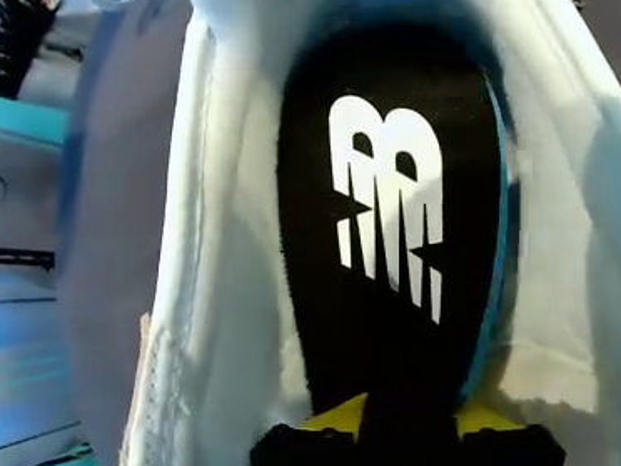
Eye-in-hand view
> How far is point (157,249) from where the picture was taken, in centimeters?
19.7 centimeters
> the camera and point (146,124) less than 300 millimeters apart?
yep
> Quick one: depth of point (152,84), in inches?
8.9 inches
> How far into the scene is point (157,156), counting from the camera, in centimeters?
20.7 centimeters
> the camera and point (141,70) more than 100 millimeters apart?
yep
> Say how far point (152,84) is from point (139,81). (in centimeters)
2.6 centimeters
